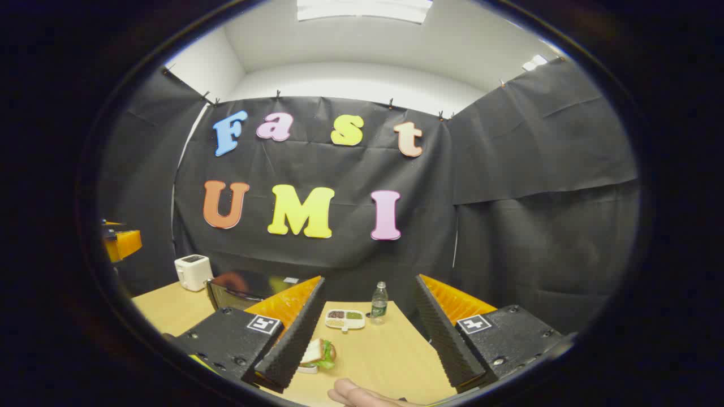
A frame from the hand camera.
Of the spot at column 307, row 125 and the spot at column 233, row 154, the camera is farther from the spot at column 307, row 125.
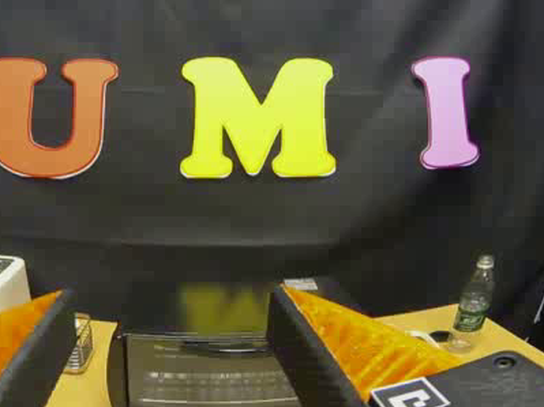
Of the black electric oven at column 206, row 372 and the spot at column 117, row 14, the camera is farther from the spot at column 117, row 14.
